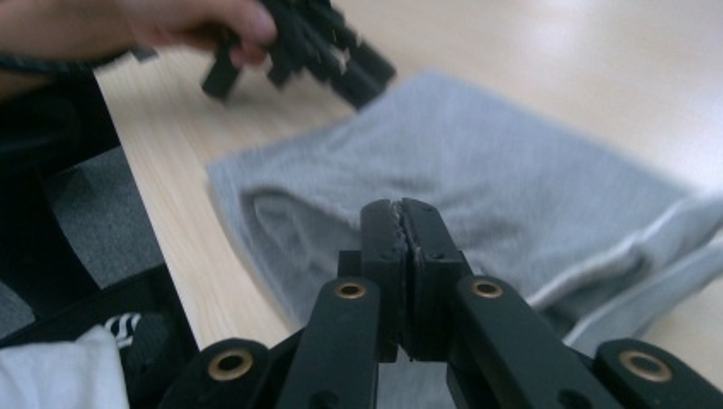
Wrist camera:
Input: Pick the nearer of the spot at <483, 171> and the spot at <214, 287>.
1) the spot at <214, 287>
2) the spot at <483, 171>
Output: 1)
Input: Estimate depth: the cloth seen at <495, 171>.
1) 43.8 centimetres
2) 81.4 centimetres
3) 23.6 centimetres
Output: 3)
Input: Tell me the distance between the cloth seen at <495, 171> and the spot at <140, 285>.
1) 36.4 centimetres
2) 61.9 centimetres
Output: 1)
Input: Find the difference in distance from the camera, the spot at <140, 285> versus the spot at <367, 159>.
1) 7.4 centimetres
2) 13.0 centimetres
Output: 2)
